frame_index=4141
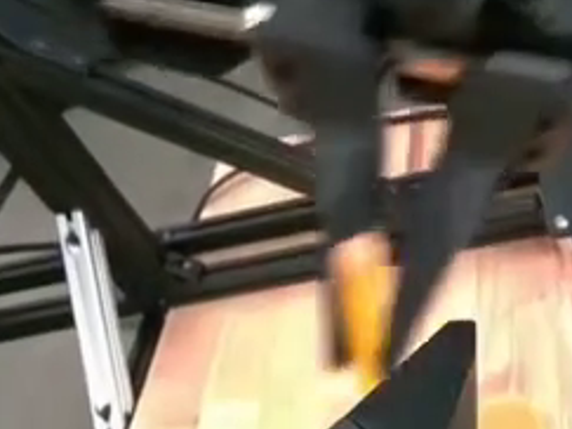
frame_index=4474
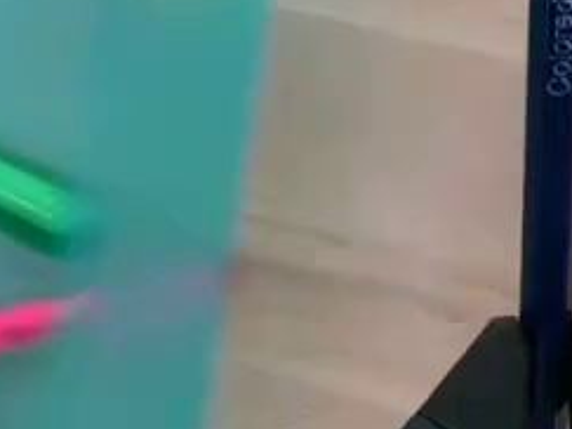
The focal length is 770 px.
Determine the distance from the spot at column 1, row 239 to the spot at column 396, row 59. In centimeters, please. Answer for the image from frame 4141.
271.9 cm
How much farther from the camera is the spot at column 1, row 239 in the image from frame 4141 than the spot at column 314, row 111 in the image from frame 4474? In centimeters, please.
254.7 cm
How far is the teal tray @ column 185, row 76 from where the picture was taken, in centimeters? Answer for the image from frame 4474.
21.5 cm
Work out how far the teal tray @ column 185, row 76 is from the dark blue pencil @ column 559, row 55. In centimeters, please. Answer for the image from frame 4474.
14.3 cm
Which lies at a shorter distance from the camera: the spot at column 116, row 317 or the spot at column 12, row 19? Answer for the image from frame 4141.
the spot at column 12, row 19
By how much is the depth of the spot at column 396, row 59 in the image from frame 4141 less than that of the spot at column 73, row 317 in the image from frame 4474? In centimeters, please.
5.2 cm
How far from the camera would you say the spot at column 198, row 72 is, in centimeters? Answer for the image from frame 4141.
22.0 cm
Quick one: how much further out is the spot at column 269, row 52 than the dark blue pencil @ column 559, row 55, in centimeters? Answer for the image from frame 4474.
11.8 cm
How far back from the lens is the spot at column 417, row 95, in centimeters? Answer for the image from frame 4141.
19.2 cm
